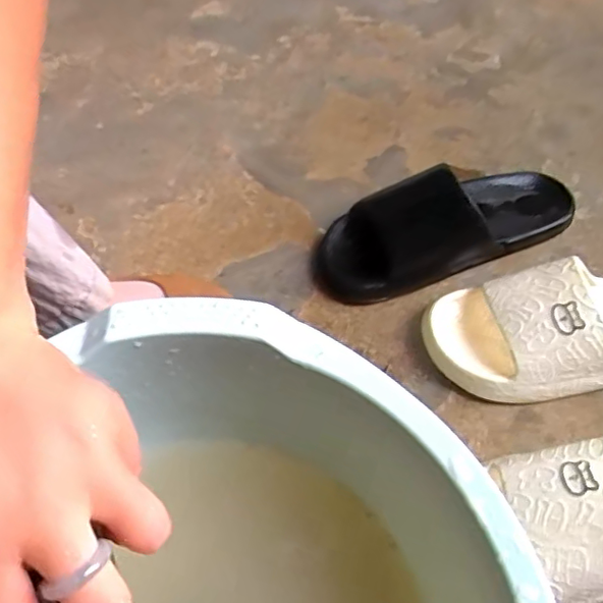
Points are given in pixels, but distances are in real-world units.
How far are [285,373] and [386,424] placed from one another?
0.066 m

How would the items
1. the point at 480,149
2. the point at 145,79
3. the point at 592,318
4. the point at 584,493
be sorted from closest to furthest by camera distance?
the point at 584,493 → the point at 592,318 → the point at 480,149 → the point at 145,79

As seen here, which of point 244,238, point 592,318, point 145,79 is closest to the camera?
point 592,318

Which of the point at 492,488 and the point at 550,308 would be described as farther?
the point at 550,308

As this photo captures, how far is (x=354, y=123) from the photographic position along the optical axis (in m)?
0.691

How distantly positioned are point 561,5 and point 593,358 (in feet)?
2.006

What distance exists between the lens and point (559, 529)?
376mm

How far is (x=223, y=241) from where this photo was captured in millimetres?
581

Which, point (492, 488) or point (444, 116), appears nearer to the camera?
point (492, 488)

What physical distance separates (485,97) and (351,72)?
17.0 cm

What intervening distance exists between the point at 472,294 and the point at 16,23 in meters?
0.395

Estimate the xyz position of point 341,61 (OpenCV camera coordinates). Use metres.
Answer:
(0.051, -0.306, 0.753)

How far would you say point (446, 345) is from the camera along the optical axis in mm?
494

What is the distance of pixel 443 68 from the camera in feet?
2.444

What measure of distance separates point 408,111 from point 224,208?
259 mm

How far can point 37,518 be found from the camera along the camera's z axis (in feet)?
0.662

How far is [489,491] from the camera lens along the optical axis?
297mm

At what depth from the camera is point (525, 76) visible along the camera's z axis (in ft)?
2.419

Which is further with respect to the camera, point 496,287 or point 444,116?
point 444,116

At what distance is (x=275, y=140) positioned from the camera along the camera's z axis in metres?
0.659

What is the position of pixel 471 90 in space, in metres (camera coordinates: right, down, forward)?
(0.207, -0.259, 0.723)

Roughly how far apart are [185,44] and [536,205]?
0.489 m

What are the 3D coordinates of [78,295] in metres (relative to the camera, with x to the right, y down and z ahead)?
(-0.151, -0.004, 0.400)
